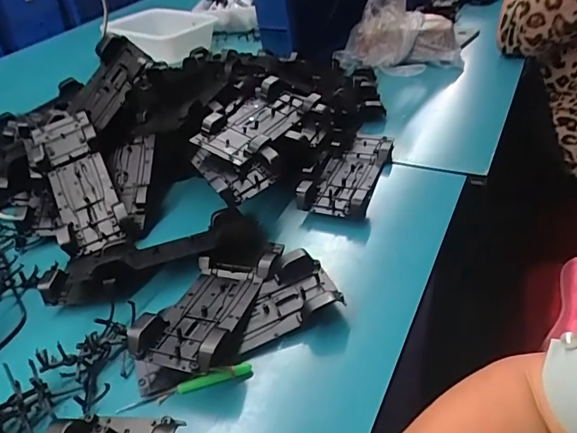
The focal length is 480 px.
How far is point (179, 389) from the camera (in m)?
0.406
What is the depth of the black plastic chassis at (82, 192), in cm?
58.5
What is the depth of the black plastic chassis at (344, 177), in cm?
64.1
